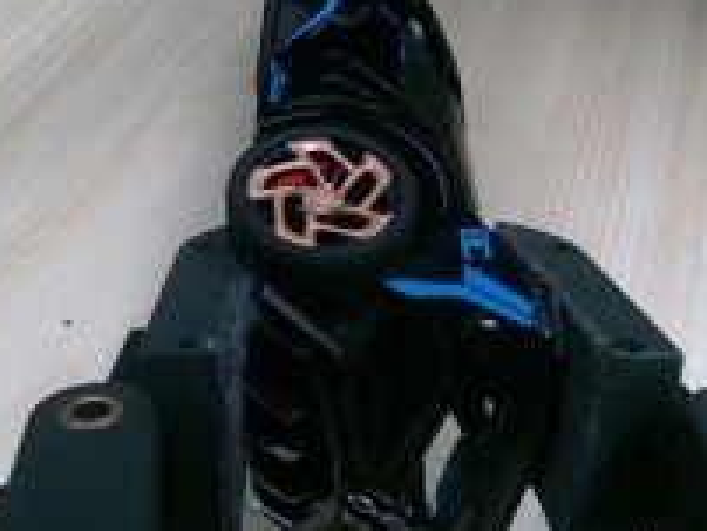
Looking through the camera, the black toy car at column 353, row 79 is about 4.2 inches away.
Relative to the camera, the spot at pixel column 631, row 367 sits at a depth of 2.6 inches.
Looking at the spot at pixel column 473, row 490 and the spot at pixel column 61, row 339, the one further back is the spot at pixel column 61, row 339.
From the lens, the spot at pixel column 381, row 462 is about 3.4 inches away.
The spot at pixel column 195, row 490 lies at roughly 2.9 inches from the camera.
